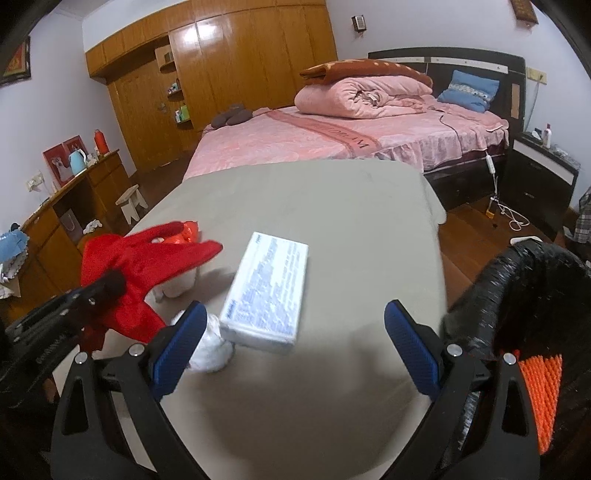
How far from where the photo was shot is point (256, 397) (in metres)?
0.140

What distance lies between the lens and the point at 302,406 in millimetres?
131

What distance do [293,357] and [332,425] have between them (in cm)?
6.4

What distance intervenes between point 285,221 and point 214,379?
21.7 centimetres

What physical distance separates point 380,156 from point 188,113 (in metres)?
2.880

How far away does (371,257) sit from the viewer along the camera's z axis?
0.232 m

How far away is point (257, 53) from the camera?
2240 millimetres

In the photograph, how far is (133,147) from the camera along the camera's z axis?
2.787 meters

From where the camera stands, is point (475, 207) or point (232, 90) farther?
point (232, 90)

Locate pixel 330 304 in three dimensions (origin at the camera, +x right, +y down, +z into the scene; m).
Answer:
(0.031, 0.056, 0.197)

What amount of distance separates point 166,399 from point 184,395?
22 mm

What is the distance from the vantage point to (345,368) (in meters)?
0.149

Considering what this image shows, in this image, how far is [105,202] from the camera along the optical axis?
1486mm

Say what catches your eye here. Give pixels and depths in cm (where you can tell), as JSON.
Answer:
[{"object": "black-lined bin", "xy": [517, 295]}, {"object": "white box", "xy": [270, 288], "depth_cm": 17.2}]

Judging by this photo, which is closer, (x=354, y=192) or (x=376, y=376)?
(x=376, y=376)

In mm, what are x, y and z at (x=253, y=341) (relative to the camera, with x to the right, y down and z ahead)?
(-32, 74, 156)

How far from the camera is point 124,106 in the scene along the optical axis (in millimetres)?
2324

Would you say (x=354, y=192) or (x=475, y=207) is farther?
(x=475, y=207)
